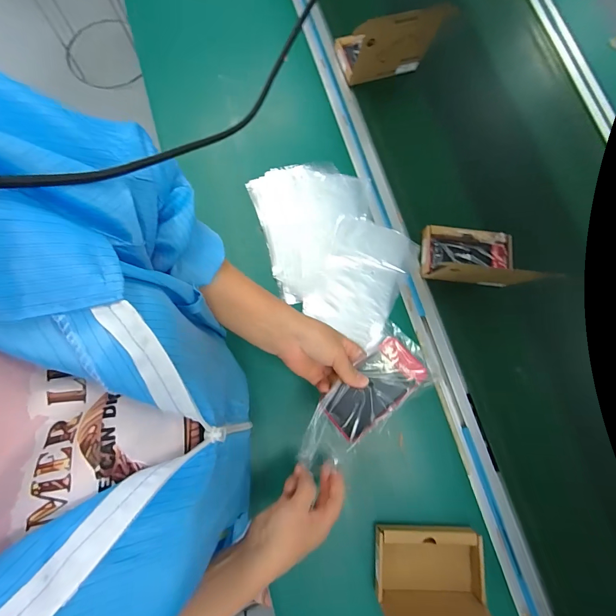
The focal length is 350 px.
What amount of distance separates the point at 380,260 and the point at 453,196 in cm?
32.4

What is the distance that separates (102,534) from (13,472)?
1.79 inches

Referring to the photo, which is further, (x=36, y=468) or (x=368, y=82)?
(x=368, y=82)

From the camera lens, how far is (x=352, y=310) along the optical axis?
0.545 m

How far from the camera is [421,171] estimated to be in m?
0.717

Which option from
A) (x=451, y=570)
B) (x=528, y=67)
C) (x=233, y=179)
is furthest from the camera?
(x=528, y=67)

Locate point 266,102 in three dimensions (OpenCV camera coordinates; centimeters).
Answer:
(-7.6, -38.0, 65.0)

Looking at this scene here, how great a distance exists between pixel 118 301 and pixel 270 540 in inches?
11.11

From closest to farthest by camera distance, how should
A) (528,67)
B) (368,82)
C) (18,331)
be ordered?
(18,331) < (368,82) < (528,67)

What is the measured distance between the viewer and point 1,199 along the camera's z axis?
0.153m

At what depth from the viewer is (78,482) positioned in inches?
6.58

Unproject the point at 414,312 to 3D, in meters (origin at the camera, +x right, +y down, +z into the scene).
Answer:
(0.165, 0.006, 0.544)

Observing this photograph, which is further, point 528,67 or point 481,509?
point 528,67

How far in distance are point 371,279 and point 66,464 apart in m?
0.452

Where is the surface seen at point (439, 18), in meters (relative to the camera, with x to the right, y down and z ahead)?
(0.205, -0.452, 0.548)

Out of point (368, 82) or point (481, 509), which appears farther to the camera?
point (368, 82)

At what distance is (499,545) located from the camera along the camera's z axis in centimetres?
47.1

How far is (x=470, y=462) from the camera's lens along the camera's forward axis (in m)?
0.497

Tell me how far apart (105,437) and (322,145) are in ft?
2.056

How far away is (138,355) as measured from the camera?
6.78 inches

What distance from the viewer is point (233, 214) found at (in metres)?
0.719

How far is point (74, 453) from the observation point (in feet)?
0.553

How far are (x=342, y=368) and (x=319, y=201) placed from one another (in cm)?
29.9
